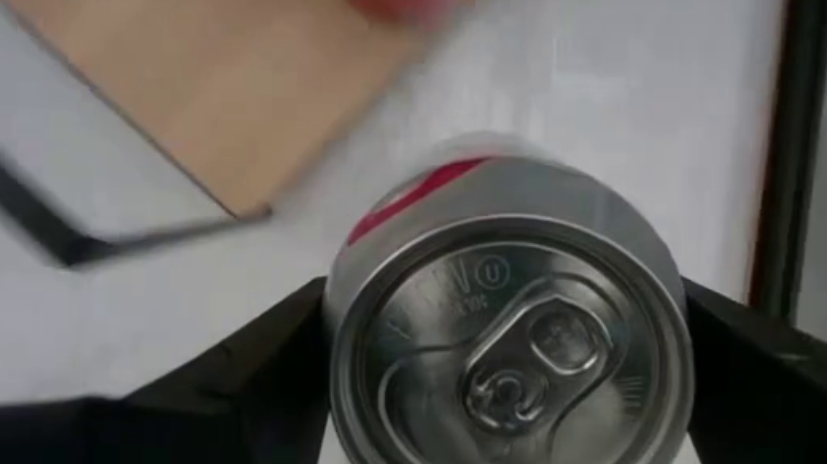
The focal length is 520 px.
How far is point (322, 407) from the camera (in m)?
0.089
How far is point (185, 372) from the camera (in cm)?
6.8
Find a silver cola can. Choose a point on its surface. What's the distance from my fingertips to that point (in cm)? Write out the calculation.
Where the fingertips would meet: at (495, 311), depth ≈ 10.9 cm
Silver cola can: at (511, 372), depth ≈ 8.2 cm
Forward = object depth - fingertip depth = 8.2 - 10.9 = -2.7 cm
Right of the fingertips ≈ 0.0 cm
Down from the fingertips ≈ 0.5 cm
Distance = sqrt(forward^2 + right^2 + down^2) = sqrt((-2.7)^2 + 0.0^2 + 0.5^2) = 2.7 cm
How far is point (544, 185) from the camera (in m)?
0.085
